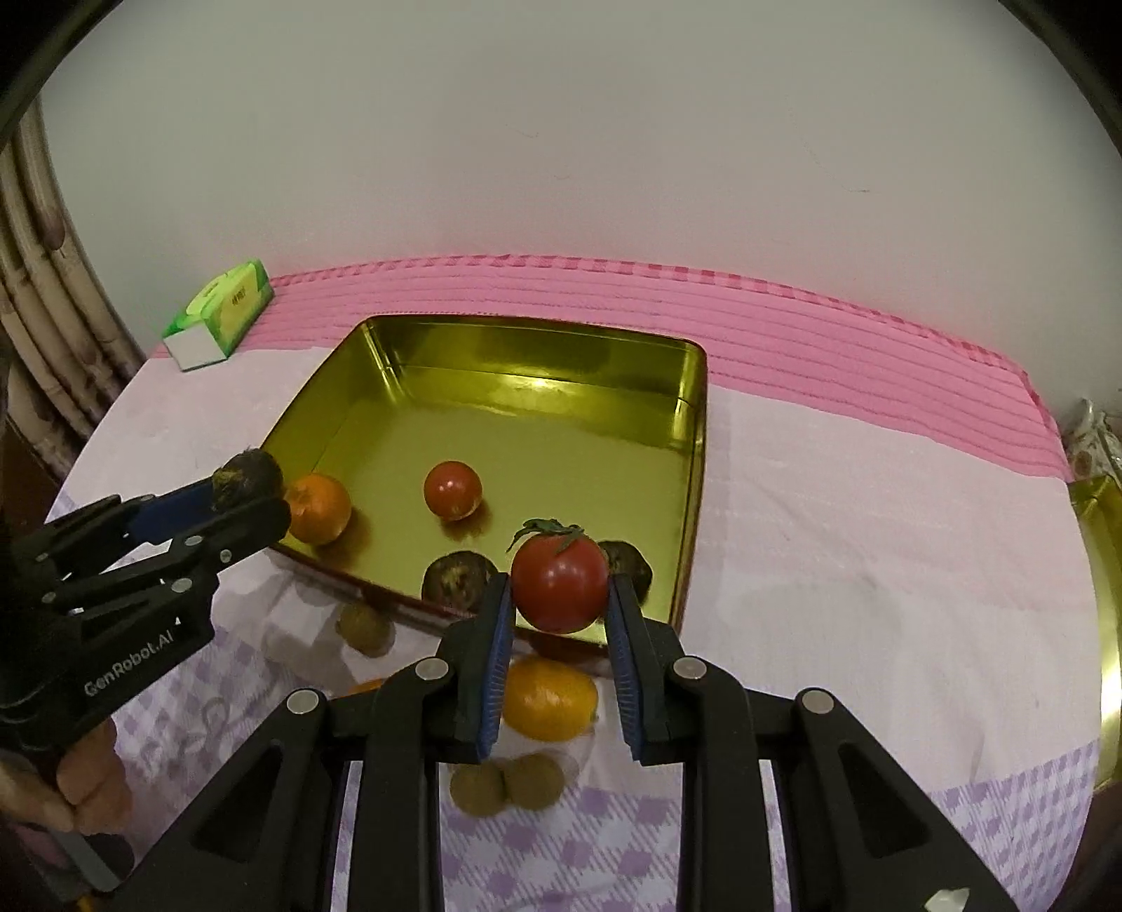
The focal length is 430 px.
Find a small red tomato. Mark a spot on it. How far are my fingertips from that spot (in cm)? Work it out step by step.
Where the fingertips would meet: pixel (560, 595), depth ≈ 12.9 cm
Small red tomato: pixel (454, 489), depth ≈ 21.3 cm
Ahead = object depth − fingertip depth = 21.3 − 12.9 = 8.4 cm
Right of the fingertips ≈ -5.2 cm
Down from the fingertips ≈ -3.0 cm
Total distance = √(ahead² + right² + down²) = √(8.4² + (-5.2)² + (-3.0)²) = 10.3 cm
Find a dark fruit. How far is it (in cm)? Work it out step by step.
Pixel: (625, 558)
Edge pixels: (603, 540), (650, 588)
Size in the image = √((650 − 603)² + (588 − 540)²) = 67 px
Actual size ≈ 3.0 cm
Depth = focal length × actual size / size in the image = 430 × 3.0 / 67 = 19.3 cm
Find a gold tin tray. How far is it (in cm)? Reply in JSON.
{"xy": [574, 422], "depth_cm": 26.5}
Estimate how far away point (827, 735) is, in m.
0.05
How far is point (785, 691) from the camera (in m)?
0.16
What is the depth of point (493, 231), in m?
0.38
